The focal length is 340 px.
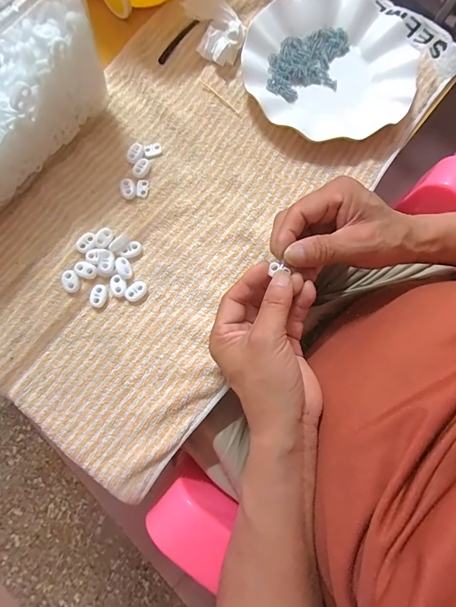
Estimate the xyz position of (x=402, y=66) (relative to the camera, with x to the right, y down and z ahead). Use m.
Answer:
(0.189, -0.257, 0.366)

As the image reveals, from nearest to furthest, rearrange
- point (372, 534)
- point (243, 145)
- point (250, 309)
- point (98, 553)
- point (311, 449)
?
point (372, 534) → point (311, 449) → point (250, 309) → point (243, 145) → point (98, 553)

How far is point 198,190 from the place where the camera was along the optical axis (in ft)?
1.165

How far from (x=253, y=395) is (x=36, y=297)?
23.6 centimetres

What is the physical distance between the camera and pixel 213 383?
1.033 feet

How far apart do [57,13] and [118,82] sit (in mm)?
108

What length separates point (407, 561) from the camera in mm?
187

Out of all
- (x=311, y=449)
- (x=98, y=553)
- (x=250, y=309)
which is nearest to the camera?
(x=311, y=449)

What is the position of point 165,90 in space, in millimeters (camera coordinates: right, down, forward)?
(-68, -234, 371)

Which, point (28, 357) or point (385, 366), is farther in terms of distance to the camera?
point (28, 357)

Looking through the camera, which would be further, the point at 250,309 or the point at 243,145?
the point at 243,145

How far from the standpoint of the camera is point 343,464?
24.3 centimetres

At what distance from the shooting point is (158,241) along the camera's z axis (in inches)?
13.51

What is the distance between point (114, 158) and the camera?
1.178 feet

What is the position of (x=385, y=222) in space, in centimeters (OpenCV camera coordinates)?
(12.4, -6.4, 26.6)

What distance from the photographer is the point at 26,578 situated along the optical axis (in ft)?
2.398

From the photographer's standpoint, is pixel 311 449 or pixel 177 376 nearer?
pixel 311 449

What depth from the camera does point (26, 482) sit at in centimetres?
76.9

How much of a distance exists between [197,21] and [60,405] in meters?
0.438

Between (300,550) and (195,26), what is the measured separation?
51.9 centimetres

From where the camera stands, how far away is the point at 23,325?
32.7cm

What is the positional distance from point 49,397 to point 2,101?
256mm

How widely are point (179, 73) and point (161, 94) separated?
1.48 inches
